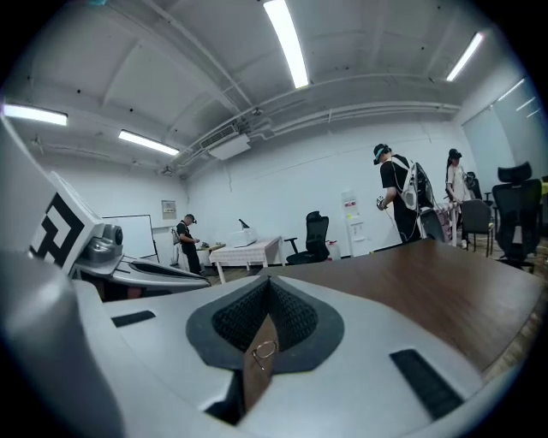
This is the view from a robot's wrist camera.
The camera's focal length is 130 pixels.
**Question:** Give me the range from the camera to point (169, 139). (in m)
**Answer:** Around 2.348 metres.

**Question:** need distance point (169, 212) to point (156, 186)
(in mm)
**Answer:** Straight line: 825 millimetres.

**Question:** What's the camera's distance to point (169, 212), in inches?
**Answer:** That's 124.4 inches.

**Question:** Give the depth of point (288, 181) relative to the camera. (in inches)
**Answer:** Roughly 105.2 inches from the viewpoint.

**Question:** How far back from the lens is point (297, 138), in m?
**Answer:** Roughly 2.596 metres from the viewpoint.

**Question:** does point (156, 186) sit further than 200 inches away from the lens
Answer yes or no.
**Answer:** No.

